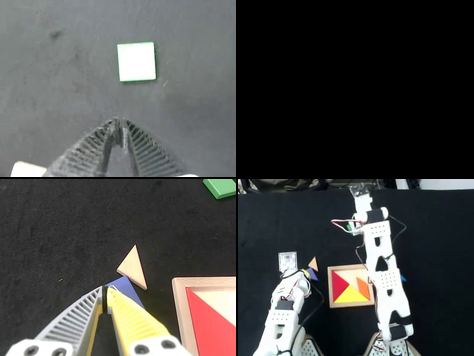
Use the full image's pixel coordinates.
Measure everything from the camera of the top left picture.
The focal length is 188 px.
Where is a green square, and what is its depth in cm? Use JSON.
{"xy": [137, 61], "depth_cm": 19.7}
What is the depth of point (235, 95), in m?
0.203
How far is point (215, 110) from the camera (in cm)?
20.4
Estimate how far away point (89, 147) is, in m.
0.097
